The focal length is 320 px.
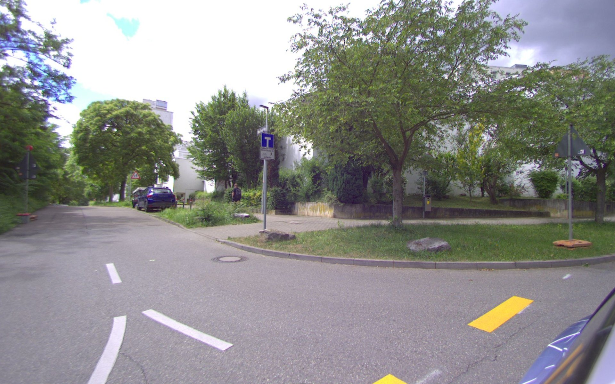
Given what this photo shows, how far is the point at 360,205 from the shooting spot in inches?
638

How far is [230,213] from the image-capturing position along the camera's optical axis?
1400cm

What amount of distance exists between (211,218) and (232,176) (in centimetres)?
1510

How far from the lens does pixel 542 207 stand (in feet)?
58.9

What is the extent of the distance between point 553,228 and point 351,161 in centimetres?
767

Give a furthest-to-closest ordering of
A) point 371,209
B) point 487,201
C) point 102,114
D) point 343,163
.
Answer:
point 102,114 > point 487,201 > point 371,209 > point 343,163

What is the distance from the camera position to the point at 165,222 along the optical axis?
46.0 feet

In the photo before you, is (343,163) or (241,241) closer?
(241,241)

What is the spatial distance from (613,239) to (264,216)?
1331 centimetres

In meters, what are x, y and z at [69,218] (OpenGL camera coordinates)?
(-11.01, -1.35, -14.94)

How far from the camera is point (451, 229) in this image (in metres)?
11.1

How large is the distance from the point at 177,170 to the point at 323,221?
29.1m

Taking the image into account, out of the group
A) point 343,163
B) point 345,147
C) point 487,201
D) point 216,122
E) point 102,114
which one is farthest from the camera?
point 102,114

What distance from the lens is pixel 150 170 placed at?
34.4 m

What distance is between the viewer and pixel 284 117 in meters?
7.81

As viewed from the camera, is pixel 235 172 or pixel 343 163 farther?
pixel 235 172

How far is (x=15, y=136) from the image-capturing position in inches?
566

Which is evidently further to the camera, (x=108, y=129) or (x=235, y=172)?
(x=108, y=129)

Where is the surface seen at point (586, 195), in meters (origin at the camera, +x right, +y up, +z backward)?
(16.90, -0.38, -18.95)

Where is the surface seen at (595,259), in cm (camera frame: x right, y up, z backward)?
(600, -140, -653)

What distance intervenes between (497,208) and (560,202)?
3397 millimetres

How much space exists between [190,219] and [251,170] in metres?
12.0

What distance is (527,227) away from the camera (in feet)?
38.7
